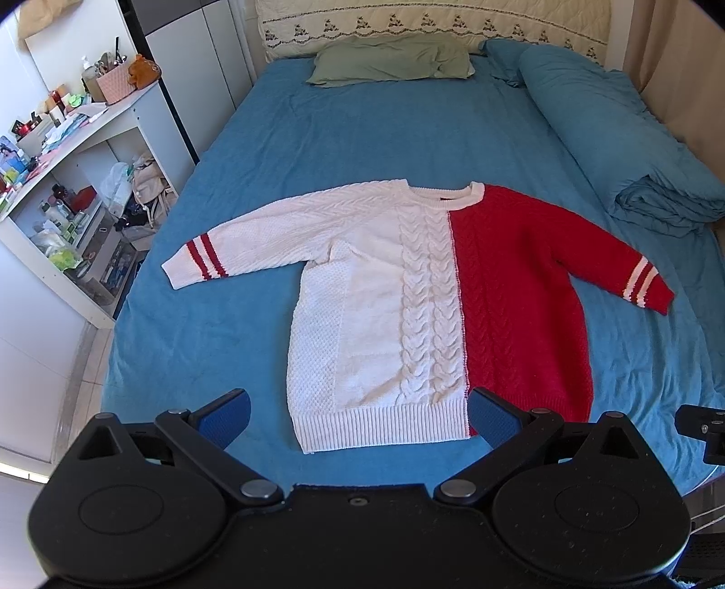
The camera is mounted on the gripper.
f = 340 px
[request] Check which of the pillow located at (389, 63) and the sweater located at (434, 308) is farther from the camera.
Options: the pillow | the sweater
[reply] the pillow
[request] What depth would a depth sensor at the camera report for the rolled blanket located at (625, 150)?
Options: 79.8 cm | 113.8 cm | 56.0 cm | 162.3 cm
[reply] 56.0 cm
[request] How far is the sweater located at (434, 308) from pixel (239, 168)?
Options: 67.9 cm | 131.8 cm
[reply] 67.9 cm
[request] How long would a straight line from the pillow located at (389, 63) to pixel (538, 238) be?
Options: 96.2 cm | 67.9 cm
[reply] 96.2 cm
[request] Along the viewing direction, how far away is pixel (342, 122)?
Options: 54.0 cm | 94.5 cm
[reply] 94.5 cm
